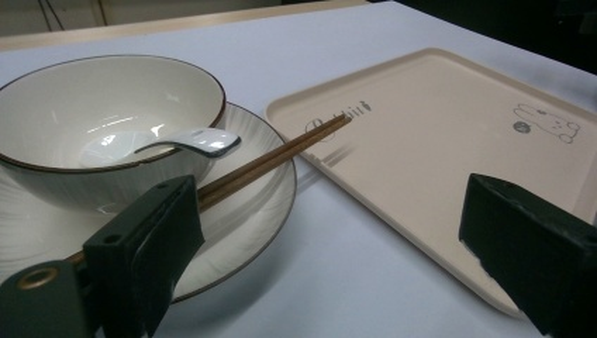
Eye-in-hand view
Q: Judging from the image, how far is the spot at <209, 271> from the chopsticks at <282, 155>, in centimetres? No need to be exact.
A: 8
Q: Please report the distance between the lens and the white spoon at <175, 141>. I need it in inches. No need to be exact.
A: 5
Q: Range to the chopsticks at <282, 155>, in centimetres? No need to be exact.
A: 21
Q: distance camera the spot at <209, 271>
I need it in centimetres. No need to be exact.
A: 17
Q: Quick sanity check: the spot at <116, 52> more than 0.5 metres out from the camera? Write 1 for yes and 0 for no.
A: 0
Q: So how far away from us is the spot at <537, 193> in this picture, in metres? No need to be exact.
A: 0.27
